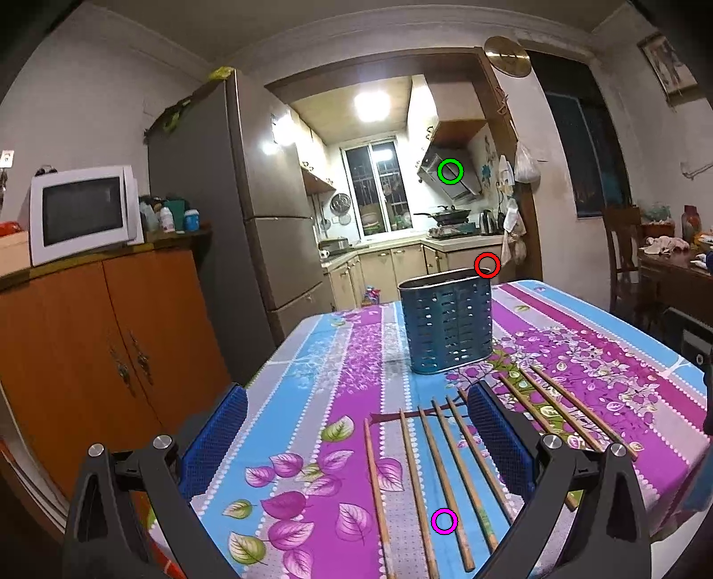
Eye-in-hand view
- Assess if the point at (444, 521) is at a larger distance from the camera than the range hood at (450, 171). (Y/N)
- N
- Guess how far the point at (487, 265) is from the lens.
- 1.7 m
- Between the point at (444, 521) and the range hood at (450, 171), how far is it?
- 2.6 m
